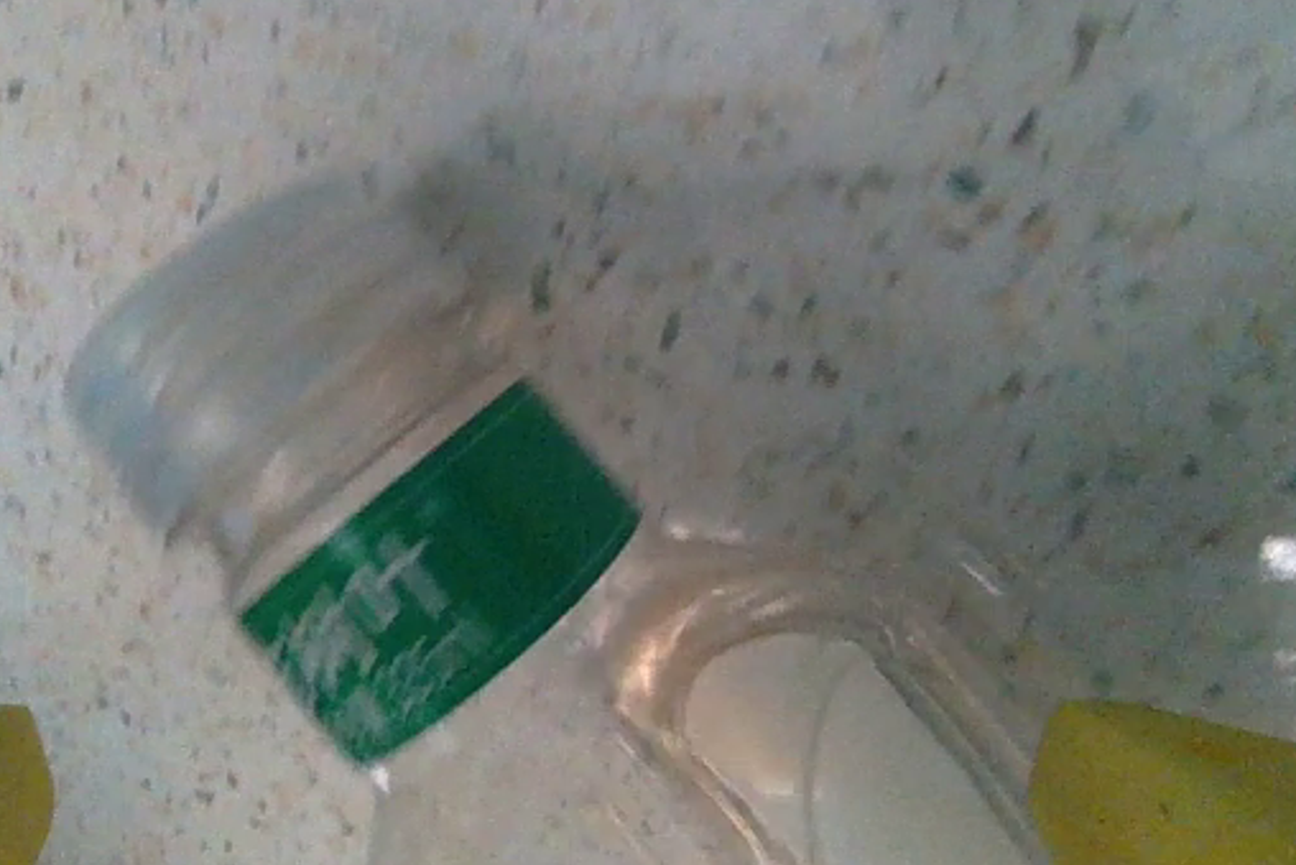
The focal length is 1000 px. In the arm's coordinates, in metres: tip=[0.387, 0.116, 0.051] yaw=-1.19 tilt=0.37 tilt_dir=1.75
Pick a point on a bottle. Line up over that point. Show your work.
Bottle: pixel (623, 733)
Going straight down, the gripper lands at: (648, 537)
Offset right in the picture ≈ -0.003 m
Offset up in the picture ≈ -0.034 m
Picture right, in the arm's axes = (cos(yaw), sin(yaw)) = (cos(-1.19), sin(-1.19)) = (0.372, -0.928)
Picture up, in the arm's axes = (-sin(yaw), cos(yaw)) = (0.928, 0.372)
Move = offset right * picture right + offset up * picture up = -0.003 * (0.372, -0.928) + (-0.034) * (0.928, 0.372) = (-0.033, -0.010) m
Goal = tip + move = (0.387, 0.116) + (-0.033, -0.010) = (0.354, 0.106) m
Length of the move = sqrt((-0.033)^2 + (-0.010)^2) = 0.034 m
Lined up already (within 0.02 m)? 0.034 >= 0.02, so no
